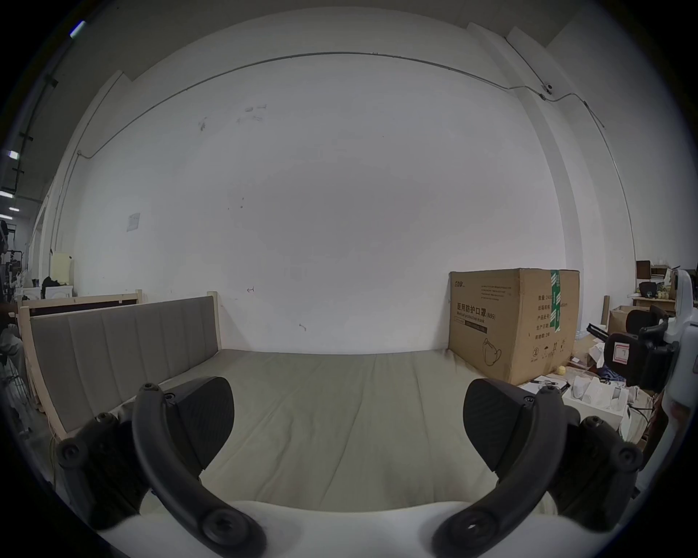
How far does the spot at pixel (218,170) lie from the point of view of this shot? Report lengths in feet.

3.9

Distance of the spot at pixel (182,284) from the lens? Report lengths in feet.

3.9

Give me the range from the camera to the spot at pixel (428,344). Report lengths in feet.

4.0

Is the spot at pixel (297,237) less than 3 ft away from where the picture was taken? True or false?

False

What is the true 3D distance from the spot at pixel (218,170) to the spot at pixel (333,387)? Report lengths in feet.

5.3

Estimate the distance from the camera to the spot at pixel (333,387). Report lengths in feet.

2.6

